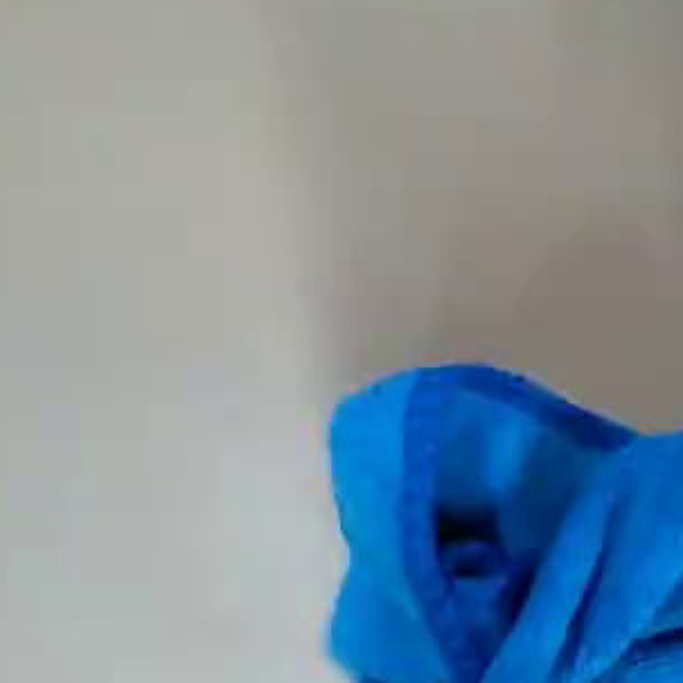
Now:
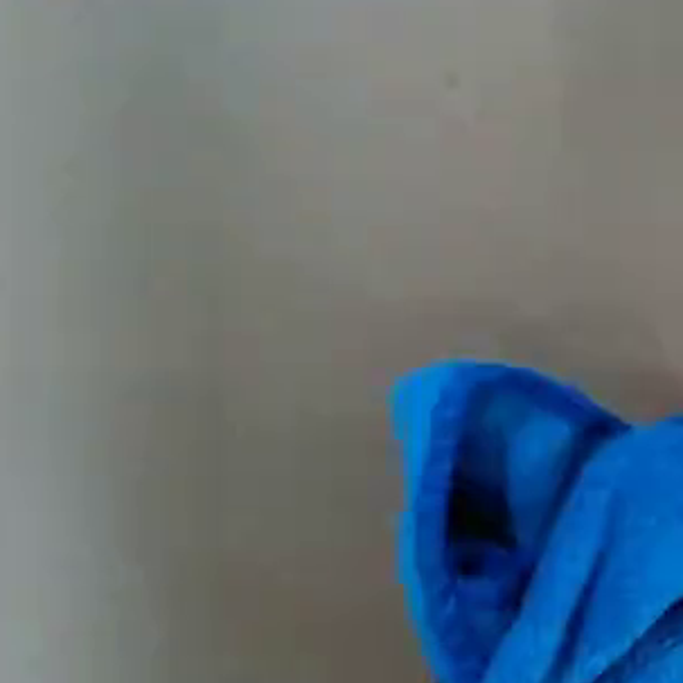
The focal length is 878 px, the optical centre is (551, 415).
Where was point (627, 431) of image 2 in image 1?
moved
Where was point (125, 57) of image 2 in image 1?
out of view
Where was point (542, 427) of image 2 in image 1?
moved
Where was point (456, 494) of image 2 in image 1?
moved
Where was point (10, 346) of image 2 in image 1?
out of view
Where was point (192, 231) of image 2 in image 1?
out of view
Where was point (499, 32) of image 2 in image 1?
out of view
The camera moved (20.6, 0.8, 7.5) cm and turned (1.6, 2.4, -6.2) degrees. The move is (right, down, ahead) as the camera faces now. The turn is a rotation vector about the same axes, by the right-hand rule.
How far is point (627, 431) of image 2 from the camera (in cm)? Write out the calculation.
Same point in image 1: it moved, so can't triangulate
Depth ≈ 15.2 cm
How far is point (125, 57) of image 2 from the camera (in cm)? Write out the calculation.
Same point in image 1: out of view, so can't triangulate
Depth ≈ 18.1 cm
